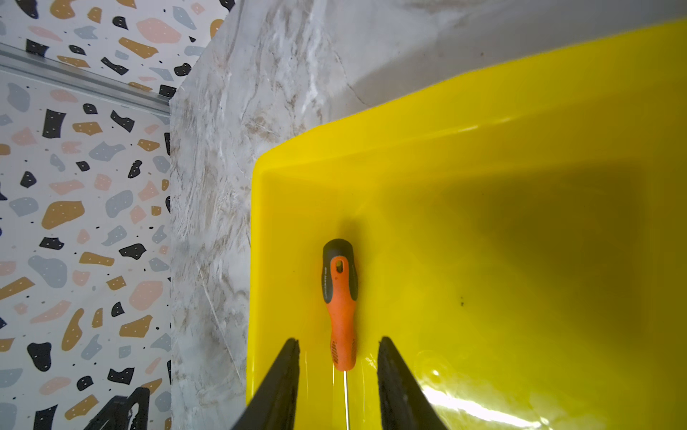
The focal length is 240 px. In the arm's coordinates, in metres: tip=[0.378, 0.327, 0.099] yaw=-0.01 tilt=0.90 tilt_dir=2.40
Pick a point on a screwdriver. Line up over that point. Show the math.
Screwdriver: pixel (340, 276)
Spot straight below the gripper: (421, 311)
Error right in the image ≈ -0.044 m
Error up in the image ≈ 0.018 m
Image right, in the arm's axes = (cos(yaw), sin(yaw)) = (cos(-0.01), sin(-0.01)) = (1.000, -0.010)
Image up, in the arm's axes = (-sin(yaw), cos(yaw)) = (0.010, 1.000)
Move = error right × image right + error up × image up = -0.044 × (1.000, -0.010) + 0.018 × (0.010, 1.000) = (-0.044, 0.018) m
Target = tip + move = (0.378, 0.327) + (-0.044, 0.018) = (0.334, 0.345) m
Length of the move = √((-0.044)² + 0.018²) = 0.048 m
Lined up already (within 0.02 m)? 0.048 ≥ 0.02, so no
